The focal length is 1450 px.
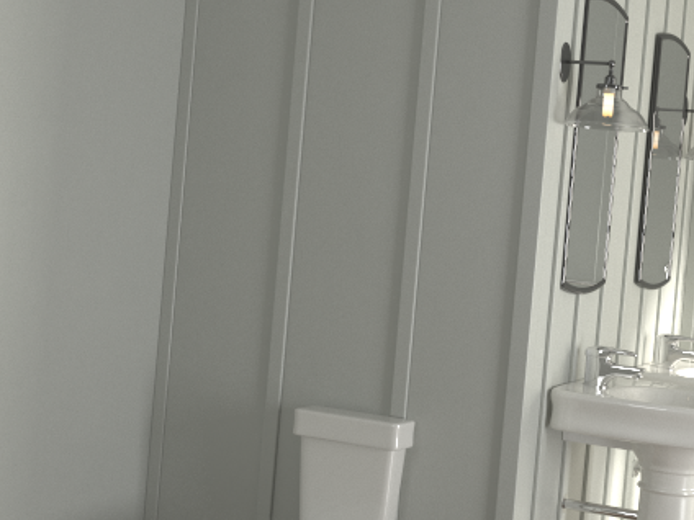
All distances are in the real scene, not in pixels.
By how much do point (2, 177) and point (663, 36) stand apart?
2.27m

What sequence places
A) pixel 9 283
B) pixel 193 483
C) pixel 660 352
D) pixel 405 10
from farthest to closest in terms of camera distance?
pixel 660 352 → pixel 193 483 → pixel 405 10 → pixel 9 283

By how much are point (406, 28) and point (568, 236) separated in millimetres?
742

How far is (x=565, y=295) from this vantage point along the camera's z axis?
4.15 metres

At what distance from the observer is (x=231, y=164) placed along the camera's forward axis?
14.1 feet

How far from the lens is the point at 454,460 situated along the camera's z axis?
3.99 m

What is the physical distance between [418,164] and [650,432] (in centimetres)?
97

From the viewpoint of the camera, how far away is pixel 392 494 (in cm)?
397

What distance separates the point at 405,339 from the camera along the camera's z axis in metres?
4.04

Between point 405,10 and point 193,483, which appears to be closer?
point 405,10

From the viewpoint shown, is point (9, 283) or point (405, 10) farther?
point (405, 10)

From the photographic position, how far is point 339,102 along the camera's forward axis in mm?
4147

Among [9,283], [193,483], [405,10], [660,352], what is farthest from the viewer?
[660,352]

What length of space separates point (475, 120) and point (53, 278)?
1.22 m

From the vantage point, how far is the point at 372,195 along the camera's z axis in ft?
13.5

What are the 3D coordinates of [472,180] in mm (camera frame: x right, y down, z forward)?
(345, -218, 3963)

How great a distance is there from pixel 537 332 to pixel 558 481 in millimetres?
552

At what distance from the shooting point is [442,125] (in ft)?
13.1

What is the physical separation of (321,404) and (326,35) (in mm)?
1065

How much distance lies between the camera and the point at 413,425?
4.01 m

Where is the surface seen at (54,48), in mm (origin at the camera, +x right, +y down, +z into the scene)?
(-768, -560, 3853)

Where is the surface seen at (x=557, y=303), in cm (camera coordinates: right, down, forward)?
(59, 12, 405)

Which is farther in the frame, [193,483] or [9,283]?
[193,483]
